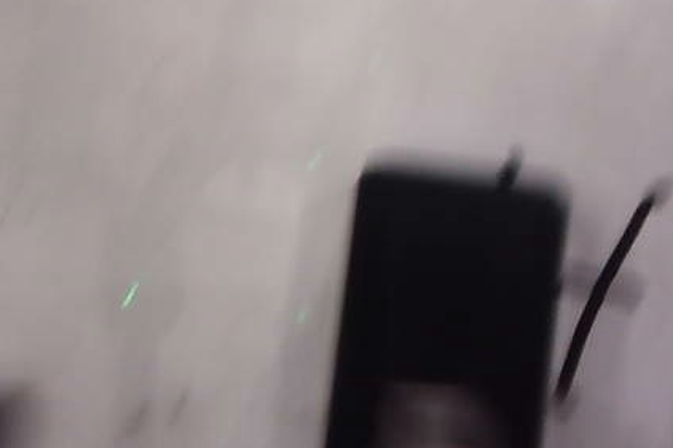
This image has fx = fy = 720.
- Can you confirm the jaws are lined up with the whiteboard near x=77, y=70 to within 4.3 centimetres? True or false?
- false
- How big is the sideways gap from the hand to the eraser near x=445, y=326, and which way, in cm?
- 5.0 centimetres right
- How far must you still advance to be level with the eraser near x=445, y=326, in cm?
- 5.4 centimetres
- Given the gripper's current pointing direction, how far ahead of the fingertips is the whiteboard near x=77, y=70, in cm?
- 14.1 centimetres
